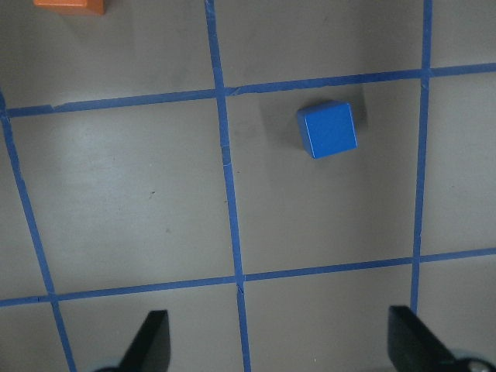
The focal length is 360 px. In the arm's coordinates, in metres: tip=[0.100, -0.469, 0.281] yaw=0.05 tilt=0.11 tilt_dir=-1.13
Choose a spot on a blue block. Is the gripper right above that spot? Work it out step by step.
Blue block: pixel (326, 123)
Spot straight below the gripper: (249, 183)
Error right in the image ≈ 0.081 m
Error up in the image ≈ 0.073 m
Image right, in the arm's axes = (cos(yaw), sin(yaw)) = (cos(0.05), sin(0.05)) = (0.999, 0.050)
Image up, in the arm's axes = (-sin(yaw), cos(yaw)) = (-0.050, 0.999)
Move = error right · image right + error up · image up = 0.081 · (0.999, 0.050) + 0.073 · (-0.050, 0.999) = (0.077, 0.077) m
Goal = tip + move = (0.100, -0.469) + (0.077, 0.077) = (0.177, -0.392) m
Distance to move = √(0.077² + 0.077²) = 0.109 m
Lined up (within 0.02 m)? 0.109 ≥ 0.02, so no
